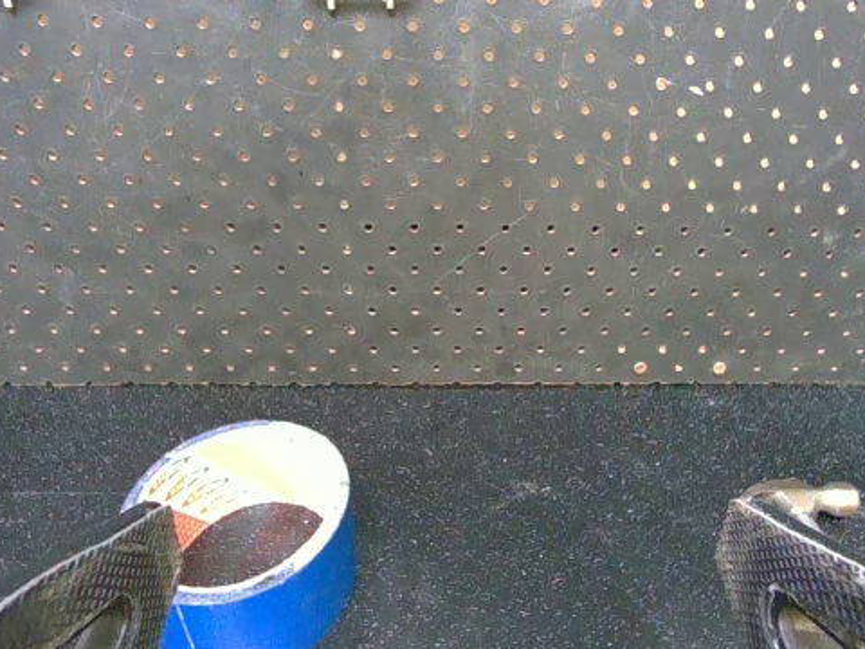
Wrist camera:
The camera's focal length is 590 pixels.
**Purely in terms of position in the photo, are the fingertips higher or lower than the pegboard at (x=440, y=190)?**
In the photo, the fingertips appear lower than the pegboard at (x=440, y=190).

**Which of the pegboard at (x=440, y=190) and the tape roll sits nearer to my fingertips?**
That's the tape roll.

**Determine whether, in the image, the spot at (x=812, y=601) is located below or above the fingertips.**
The spot at (x=812, y=601) appears below the fingertips in the image.

